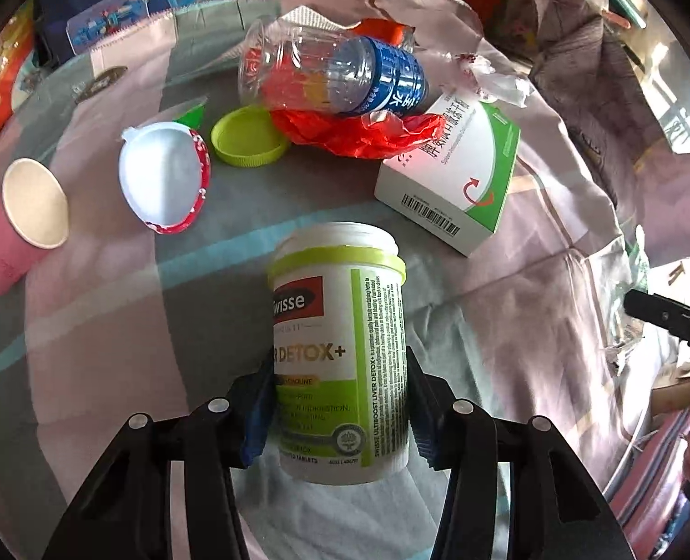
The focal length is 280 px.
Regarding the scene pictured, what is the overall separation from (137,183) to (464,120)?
0.706ft

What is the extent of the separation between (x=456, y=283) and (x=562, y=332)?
10.0 cm

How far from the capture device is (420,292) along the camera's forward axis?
0.150 meters

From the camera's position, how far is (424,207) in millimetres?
150

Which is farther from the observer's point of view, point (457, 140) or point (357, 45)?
point (457, 140)

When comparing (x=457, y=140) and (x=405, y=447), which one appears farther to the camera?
(x=457, y=140)

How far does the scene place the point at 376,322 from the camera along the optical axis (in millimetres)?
91

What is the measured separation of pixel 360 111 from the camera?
0.146 meters

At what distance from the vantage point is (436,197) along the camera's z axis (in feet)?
0.456

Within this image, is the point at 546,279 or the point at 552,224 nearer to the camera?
the point at 546,279

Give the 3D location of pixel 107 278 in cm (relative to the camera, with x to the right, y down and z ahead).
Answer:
(-13.7, -0.1, 11.9)

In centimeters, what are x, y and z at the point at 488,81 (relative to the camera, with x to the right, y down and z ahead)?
(10.4, -14.3, 14.4)

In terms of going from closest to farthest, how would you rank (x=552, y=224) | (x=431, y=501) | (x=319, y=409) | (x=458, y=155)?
1. (x=319, y=409)
2. (x=431, y=501)
3. (x=458, y=155)
4. (x=552, y=224)

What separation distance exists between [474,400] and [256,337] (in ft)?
0.400

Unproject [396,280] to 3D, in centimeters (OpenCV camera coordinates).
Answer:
(1.9, 0.0, 10.1)

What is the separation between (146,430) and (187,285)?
0.279 ft

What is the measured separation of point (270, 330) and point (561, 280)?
8.15 inches

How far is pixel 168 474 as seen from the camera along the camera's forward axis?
2.27 inches

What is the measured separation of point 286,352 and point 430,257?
4.12 inches

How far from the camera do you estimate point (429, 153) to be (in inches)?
5.79

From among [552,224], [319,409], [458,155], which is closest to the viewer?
[319,409]

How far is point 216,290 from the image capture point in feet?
0.430

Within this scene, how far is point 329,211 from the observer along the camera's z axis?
157 millimetres
